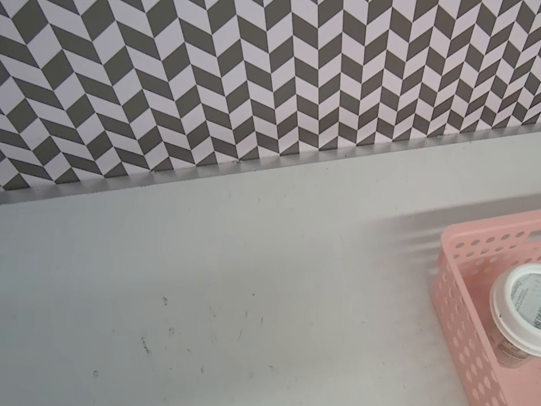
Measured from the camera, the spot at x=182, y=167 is 0.508 m away.
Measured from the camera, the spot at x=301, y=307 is 0.367 m away.
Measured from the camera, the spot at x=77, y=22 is 0.391 m away.
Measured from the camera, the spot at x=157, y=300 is 0.387 m away.
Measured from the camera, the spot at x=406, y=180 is 0.456 m away.
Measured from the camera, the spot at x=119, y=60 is 0.415 m away.
